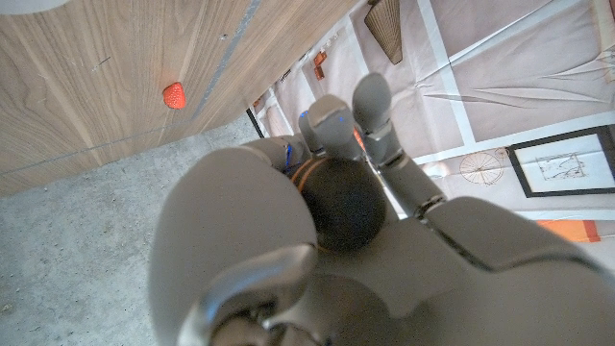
Q1. I'd like the distance from the camera to the spot at pixel (545,216). Roughly is fine. Write numbers in words.
A1. three hundred seventy-eight millimetres

Q2. Does the spot at pixel (72,261) or the spot at pixel (164,68) sit farther from the camera?
A2. the spot at pixel (72,261)

Q3. Which one's nearer, the spot at pixel (146,205) or the spot at pixel (530,108)?
A3. the spot at pixel (530,108)

Q4. Which of the spot at pixel (161,43) and the spot at pixel (248,139) is at the greater distance from the camera?
A4. the spot at pixel (248,139)

